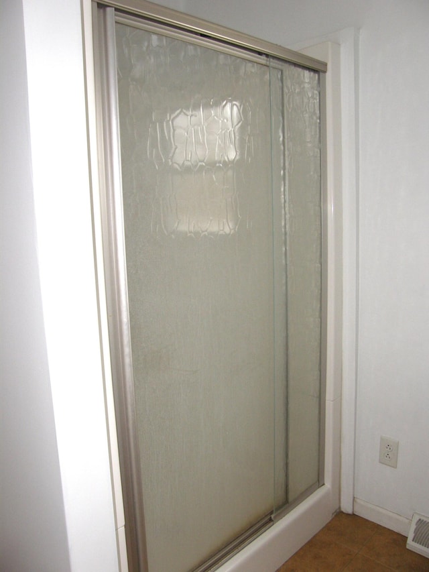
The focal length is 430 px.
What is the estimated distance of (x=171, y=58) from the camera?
1102 mm

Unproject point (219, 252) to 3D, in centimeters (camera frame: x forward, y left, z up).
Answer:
(128, -2, 10)

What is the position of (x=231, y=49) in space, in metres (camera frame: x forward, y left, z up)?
(1.24, -0.05, 0.68)

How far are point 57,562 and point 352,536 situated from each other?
1153 millimetres

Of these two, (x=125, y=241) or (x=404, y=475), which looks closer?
(x=125, y=241)

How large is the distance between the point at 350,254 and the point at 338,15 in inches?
34.4

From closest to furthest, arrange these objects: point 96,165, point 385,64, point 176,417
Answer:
1. point 96,165
2. point 176,417
3. point 385,64

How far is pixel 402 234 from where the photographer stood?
152 centimetres

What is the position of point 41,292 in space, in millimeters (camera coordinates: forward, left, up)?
(861, 348, -12)

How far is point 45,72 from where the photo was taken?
2.71ft

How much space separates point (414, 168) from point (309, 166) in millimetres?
353

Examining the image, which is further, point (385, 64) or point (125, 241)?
point (385, 64)

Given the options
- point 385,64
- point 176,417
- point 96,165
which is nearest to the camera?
point 96,165

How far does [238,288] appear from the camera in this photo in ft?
4.45

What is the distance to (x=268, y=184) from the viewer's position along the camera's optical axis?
1409 millimetres

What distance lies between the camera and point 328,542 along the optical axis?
162 centimetres

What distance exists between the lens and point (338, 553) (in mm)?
1562

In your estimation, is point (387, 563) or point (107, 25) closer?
point (107, 25)

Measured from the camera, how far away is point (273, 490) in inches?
61.0

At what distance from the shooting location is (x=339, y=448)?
5.74ft

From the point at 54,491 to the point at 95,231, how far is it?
59 centimetres

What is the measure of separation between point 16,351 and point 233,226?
69cm

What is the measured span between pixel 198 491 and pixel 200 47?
50.3 inches
